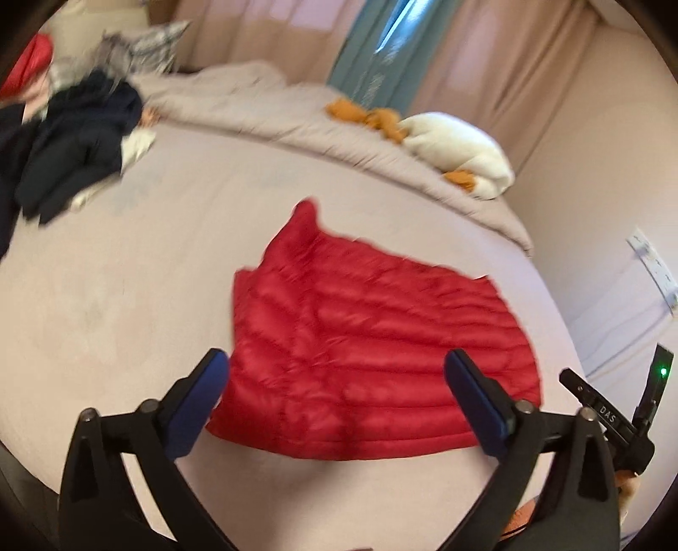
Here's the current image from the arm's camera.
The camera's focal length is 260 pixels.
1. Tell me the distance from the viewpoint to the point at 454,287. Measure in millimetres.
335 millimetres or so.
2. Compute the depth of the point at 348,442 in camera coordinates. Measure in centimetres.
Maybe 17.9 centimetres.
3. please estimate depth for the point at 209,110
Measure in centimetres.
That's 55.9 centimetres.
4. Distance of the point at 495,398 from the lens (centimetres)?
Looks like 7.1 centimetres.
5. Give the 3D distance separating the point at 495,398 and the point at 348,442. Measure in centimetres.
~14.8 centimetres
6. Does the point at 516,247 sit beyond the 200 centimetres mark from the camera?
no
